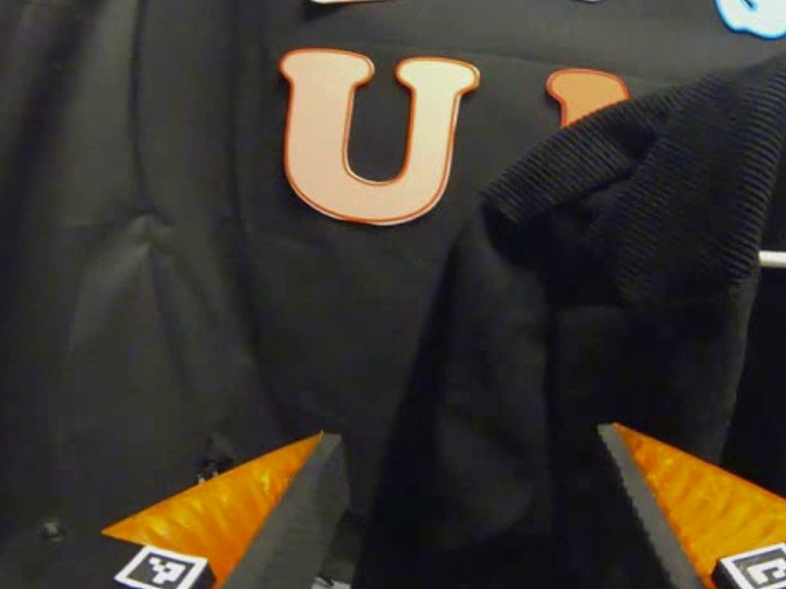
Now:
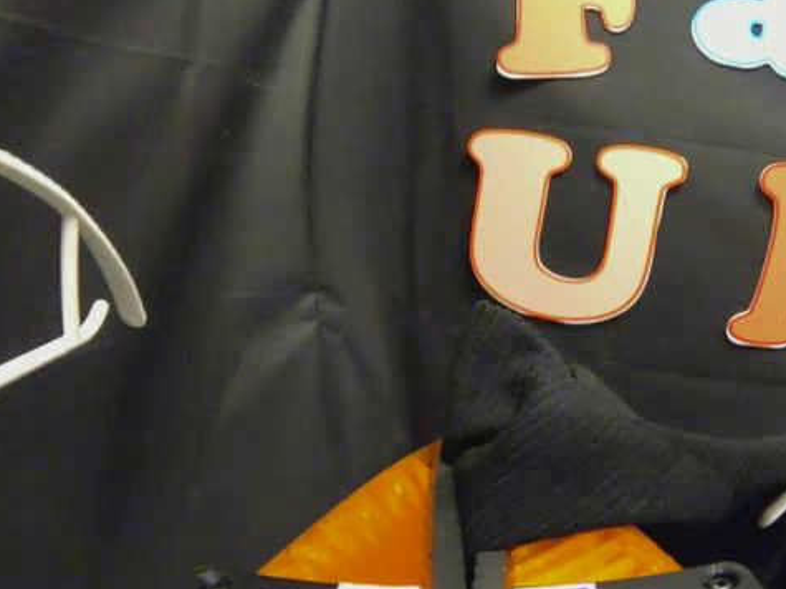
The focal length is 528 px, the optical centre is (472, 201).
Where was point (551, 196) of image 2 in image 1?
[356, 106]
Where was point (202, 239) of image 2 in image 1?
[43, 165]
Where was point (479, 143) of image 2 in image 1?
[290, 61]
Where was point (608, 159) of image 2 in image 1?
[406, 70]
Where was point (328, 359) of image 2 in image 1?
[162, 281]
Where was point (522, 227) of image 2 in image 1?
[330, 137]
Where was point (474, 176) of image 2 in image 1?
[285, 92]
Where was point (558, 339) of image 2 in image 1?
[370, 241]
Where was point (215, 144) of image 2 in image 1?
[52, 76]
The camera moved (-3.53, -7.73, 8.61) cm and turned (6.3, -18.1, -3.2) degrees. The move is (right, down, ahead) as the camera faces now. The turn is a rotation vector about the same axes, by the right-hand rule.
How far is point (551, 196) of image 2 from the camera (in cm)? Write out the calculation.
Same point in image 1: (356, 106)
Lens distortion: too large to triangulate
Depth: about 85.8 cm
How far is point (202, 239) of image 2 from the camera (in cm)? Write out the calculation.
Same point in image 1: (43, 165)
Lens distortion: too large to triangulate
Depth: about 69.8 cm
